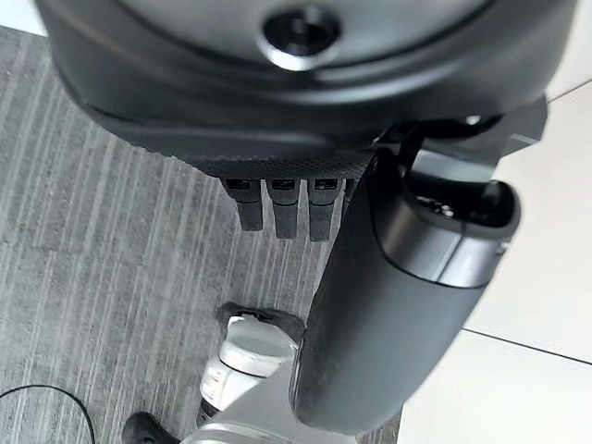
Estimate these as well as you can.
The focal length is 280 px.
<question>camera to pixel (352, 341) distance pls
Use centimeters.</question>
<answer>7.4</answer>
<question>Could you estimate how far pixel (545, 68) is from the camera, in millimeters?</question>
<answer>47</answer>
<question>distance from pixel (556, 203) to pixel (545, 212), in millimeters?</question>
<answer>19</answer>
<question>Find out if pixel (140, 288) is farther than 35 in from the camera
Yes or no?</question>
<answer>No.</answer>
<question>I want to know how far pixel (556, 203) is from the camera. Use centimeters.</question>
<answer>41.9</answer>
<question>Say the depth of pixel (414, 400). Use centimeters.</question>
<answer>62.6</answer>
